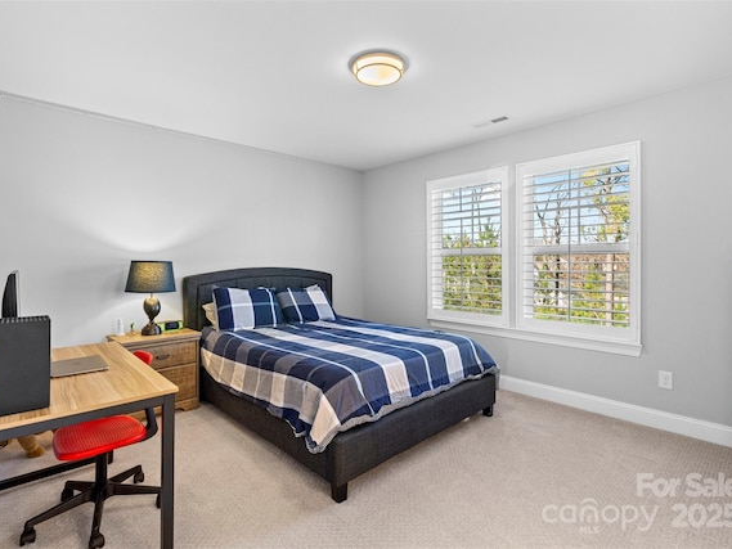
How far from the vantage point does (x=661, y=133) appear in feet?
9.76

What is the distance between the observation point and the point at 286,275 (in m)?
4.48

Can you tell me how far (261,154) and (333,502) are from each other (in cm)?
347

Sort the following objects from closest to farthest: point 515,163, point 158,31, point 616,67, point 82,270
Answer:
1. point 158,31
2. point 616,67
3. point 82,270
4. point 515,163

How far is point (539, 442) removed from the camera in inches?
110

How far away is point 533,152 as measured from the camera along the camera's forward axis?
366 cm

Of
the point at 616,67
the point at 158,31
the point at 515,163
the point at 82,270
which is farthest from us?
the point at 515,163

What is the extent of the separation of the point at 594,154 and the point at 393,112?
1.68m

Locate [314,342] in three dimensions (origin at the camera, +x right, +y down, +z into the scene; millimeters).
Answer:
(-392, 516, 3020)

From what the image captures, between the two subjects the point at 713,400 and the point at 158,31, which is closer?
the point at 158,31

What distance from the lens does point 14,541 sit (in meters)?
1.76

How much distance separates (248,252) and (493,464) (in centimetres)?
304

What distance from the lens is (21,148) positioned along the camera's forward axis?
290 cm

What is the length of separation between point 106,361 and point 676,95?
4.03 meters

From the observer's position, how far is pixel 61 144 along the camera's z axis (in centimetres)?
308

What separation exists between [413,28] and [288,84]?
99 cm

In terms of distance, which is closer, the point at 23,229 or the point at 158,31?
the point at 158,31

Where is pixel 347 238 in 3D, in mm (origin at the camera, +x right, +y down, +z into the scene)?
(-239, -468, 5187)

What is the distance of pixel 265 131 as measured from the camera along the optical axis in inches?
145

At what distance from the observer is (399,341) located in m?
3.03

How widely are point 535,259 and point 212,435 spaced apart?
10.1 ft

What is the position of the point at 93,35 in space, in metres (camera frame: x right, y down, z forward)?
(-1.47, -1.28, 2.11)

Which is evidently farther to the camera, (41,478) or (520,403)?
(520,403)
